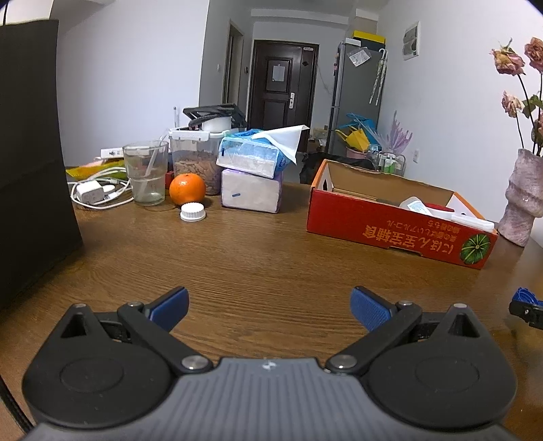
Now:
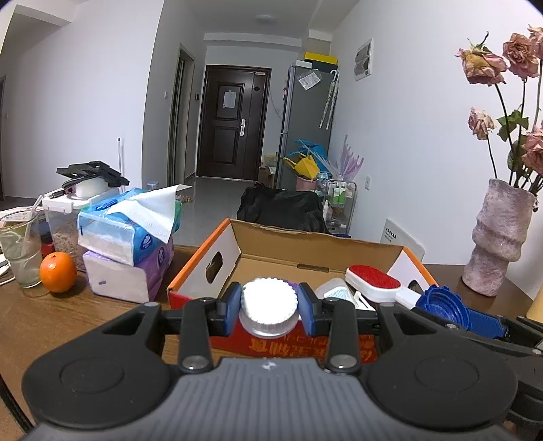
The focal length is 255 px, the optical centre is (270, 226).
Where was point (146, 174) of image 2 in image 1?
hidden
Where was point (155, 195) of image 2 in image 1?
[282, 132]
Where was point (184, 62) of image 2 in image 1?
[232, 37]
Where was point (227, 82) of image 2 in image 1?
[275, 56]
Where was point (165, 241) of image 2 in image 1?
[294, 163]
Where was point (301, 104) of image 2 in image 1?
[352, 80]
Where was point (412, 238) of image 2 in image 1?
hidden
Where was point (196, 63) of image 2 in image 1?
[245, 38]
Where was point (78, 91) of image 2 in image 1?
[131, 64]
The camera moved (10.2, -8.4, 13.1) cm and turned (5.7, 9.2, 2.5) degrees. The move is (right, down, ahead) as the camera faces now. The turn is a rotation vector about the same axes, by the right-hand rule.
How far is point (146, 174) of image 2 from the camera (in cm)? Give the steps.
Same point in image 1: hidden, so can't triangulate
Estimated depth ≈ 250.6 cm
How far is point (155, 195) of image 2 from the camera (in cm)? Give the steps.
Same point in image 1: (282, 132)
Lens distortion: too large to triangulate
Estimated depth ≈ 32.0 cm
